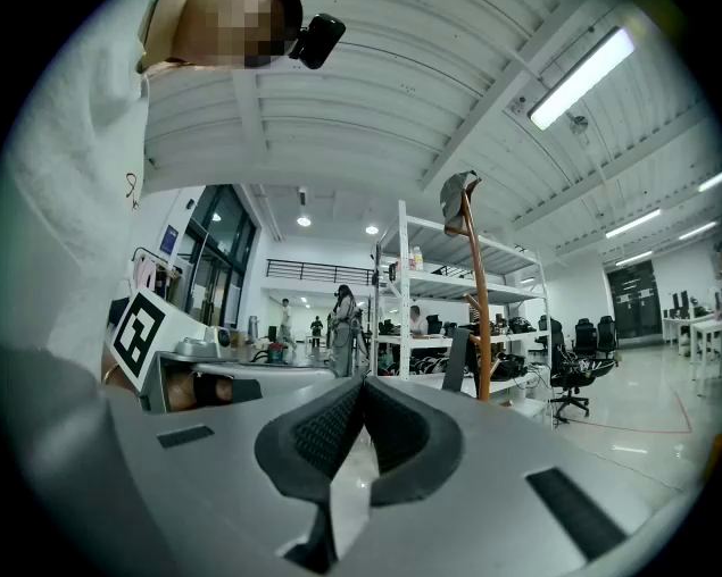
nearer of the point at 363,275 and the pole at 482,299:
pole at 482,299
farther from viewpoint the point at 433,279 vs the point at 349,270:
point at 349,270
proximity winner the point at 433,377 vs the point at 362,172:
point at 433,377
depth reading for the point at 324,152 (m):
1.60
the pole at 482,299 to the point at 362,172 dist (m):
1.90
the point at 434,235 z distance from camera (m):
1.32
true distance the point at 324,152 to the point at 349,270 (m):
4.68
